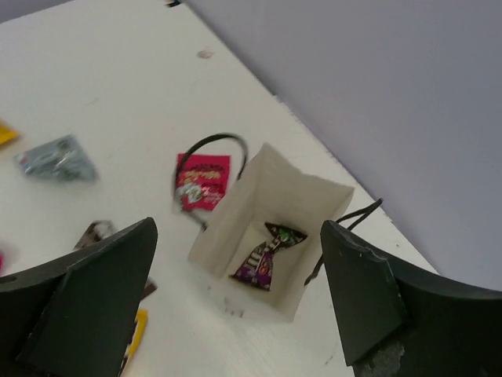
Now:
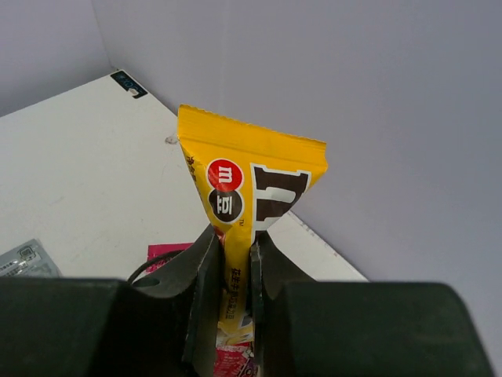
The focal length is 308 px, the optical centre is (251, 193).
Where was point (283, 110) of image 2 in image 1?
[327, 24]
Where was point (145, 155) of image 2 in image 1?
[178, 67]
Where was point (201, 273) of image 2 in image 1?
on the gripper
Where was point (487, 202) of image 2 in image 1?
out of view
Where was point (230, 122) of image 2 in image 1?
moved
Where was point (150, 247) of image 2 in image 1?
[179, 155]
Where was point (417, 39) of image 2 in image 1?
out of view
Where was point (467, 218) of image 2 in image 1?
out of view
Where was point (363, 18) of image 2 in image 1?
out of view
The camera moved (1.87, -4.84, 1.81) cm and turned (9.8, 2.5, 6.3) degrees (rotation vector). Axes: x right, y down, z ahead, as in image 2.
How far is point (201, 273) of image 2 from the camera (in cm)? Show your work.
Match in image 1: it moves with the camera, so can't triangulate
Depth by eye ≈ 8.3 cm
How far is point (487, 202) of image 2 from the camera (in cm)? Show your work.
Match in image 1: out of view, so can't triangulate
Depth by eye ≈ 30.3 cm
